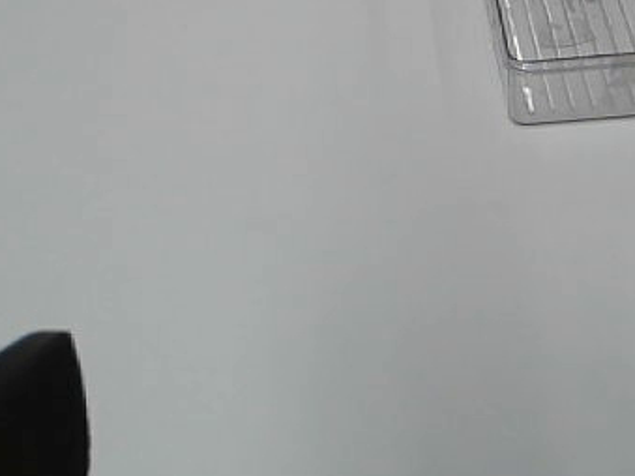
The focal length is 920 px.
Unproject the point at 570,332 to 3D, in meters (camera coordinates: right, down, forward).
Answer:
(0.109, 0.041, 0.395)

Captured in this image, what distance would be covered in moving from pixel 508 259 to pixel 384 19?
6.87 inches

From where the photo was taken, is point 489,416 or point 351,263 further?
point 351,263

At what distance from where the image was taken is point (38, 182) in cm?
47.2

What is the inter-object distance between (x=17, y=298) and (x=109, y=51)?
0.16 metres

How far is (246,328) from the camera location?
0.41 m

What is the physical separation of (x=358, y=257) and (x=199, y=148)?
10.6cm

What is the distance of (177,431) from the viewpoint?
0.39 m

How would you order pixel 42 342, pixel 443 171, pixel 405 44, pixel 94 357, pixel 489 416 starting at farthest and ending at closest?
pixel 405 44 > pixel 443 171 > pixel 94 357 > pixel 489 416 > pixel 42 342

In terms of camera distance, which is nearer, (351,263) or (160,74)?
(351,263)

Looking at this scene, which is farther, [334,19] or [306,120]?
[334,19]

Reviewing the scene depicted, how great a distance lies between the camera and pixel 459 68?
0.49 metres

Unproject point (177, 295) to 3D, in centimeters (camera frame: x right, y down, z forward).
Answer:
(-6.2, 2.5, 42.7)

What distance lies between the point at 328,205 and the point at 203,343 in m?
0.09

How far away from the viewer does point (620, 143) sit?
1.481 feet

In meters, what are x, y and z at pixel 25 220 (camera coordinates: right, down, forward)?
(-0.137, -0.010, 0.460)

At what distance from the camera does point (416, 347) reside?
0.40m

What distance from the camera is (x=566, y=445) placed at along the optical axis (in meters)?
0.37

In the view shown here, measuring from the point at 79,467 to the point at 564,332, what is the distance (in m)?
0.30

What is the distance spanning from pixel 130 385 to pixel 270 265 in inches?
3.06

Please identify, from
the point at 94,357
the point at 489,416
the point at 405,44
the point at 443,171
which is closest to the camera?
the point at 489,416

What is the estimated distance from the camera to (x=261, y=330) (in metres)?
0.41

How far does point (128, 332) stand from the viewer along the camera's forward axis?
41.8 cm
